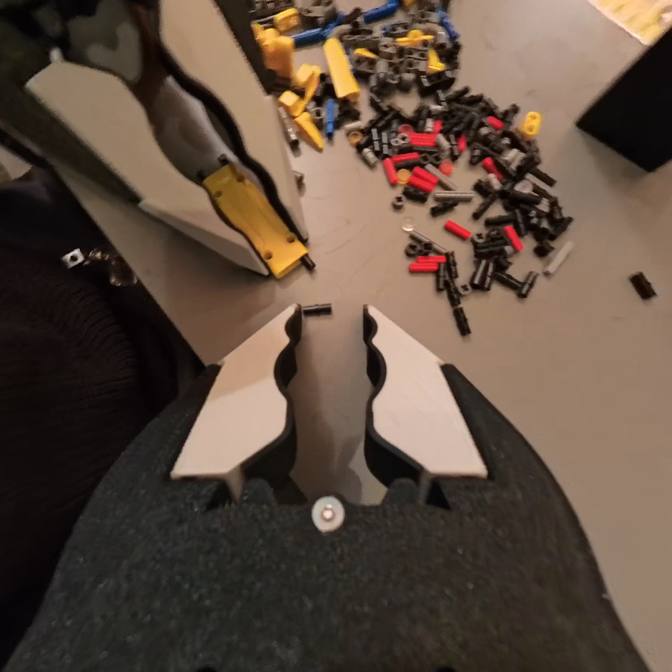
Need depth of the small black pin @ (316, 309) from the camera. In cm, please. About 15.8 cm
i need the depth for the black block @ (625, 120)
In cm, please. About 16.3 cm
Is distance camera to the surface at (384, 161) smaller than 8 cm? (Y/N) N
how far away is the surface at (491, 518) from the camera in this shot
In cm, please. About 5.5 cm
